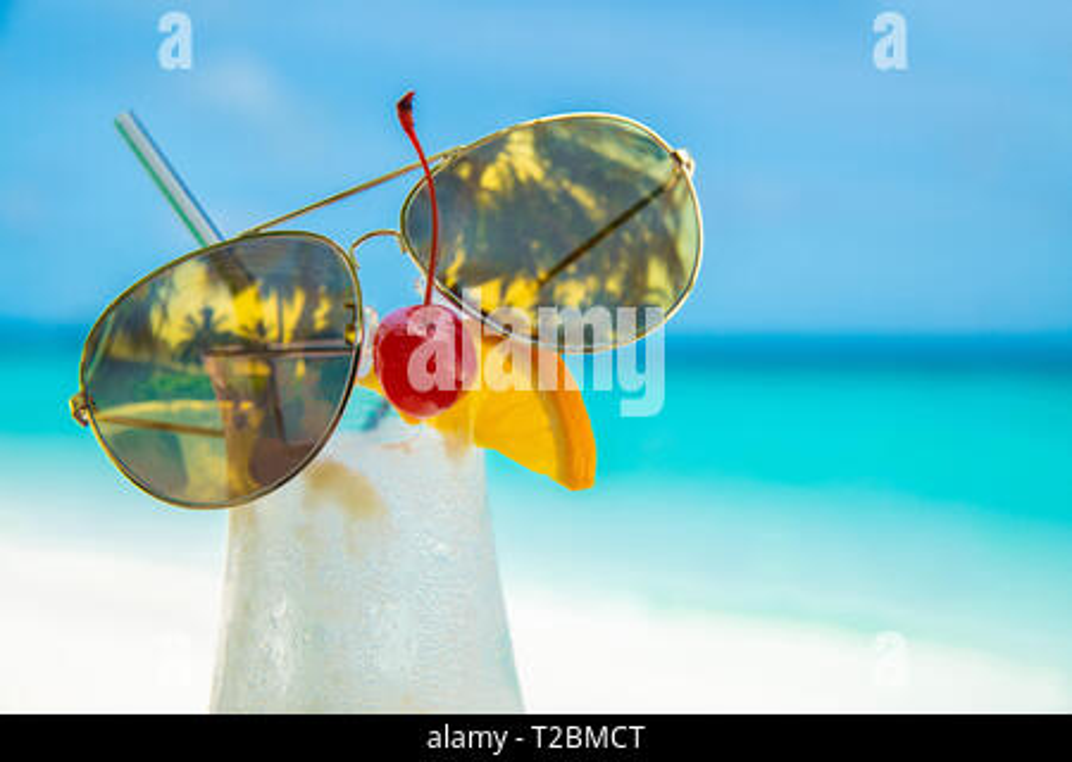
1. Judging from the image, how far is the blue drinking straw at (x=167, y=179) from the orange slice at (x=522, y=413)? Use a full sentence.
Between the blue drinking straw at (x=167, y=179) and the orange slice at (x=522, y=413), the distance is 9.1 centimeters.
2. distance camera the blue drinking straw
Use a full sentence.
The blue drinking straw appears at a camera distance of 38.6 centimeters.
3. Say how far the gold metal sunglasses frame at (x=351, y=260) is from the aviator sunglasses at (x=301, y=325). Use a full sentence.
The Euclidean distance from the gold metal sunglasses frame at (x=351, y=260) to the aviator sunglasses at (x=301, y=325) measures 1.6 centimeters.
4. i need the depth for the sunglasses lens at (x=565, y=232)
Use a full sentence.
The camera sees the sunglasses lens at (x=565, y=232) at a depth of 38.9 centimeters.
5. Checking: how far is the gold metal sunglasses frame from my camera right now? Use a full sentence.
The distance between the camera and the gold metal sunglasses frame comes out to 36.4 centimeters.
